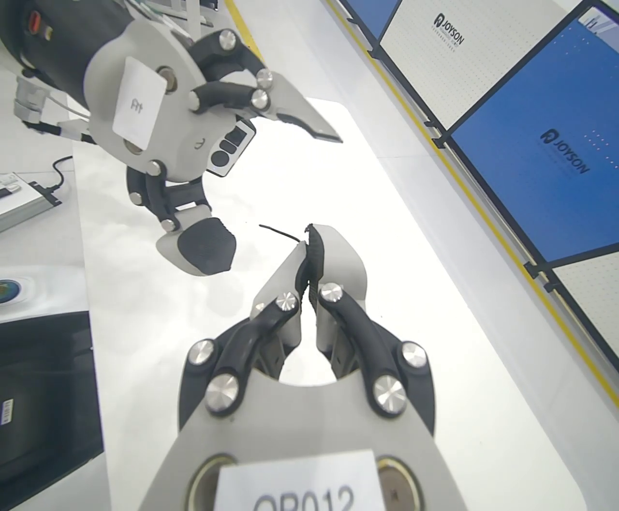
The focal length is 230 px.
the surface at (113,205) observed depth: 0.28 metres
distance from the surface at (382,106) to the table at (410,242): 2.08 metres
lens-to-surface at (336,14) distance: 2.53 metres
